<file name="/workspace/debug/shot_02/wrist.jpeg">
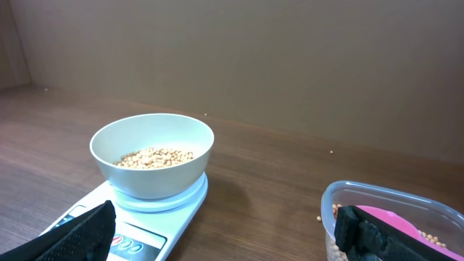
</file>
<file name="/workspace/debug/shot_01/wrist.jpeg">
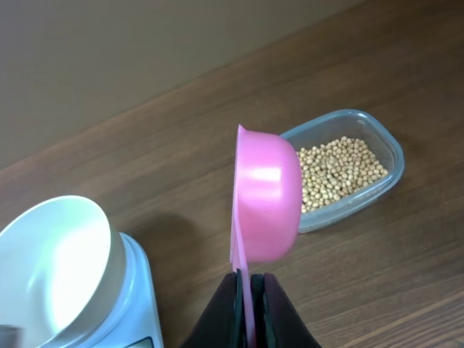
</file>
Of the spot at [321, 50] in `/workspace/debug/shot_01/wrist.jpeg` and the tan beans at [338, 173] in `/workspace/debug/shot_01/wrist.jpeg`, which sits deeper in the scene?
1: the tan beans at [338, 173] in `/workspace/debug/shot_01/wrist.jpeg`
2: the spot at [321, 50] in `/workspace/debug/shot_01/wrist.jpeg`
2
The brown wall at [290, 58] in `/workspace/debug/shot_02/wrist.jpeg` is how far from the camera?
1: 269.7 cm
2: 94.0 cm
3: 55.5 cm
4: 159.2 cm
3
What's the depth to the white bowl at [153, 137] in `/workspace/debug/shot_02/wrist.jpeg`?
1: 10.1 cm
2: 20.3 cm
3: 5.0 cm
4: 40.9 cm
4
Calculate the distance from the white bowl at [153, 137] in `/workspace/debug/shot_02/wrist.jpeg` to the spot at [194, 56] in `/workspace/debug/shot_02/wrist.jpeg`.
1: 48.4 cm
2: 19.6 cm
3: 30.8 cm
3
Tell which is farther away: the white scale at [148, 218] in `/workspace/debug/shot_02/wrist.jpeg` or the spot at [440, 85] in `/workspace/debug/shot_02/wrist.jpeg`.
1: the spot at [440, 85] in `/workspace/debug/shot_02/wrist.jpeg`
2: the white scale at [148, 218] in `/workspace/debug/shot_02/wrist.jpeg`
1
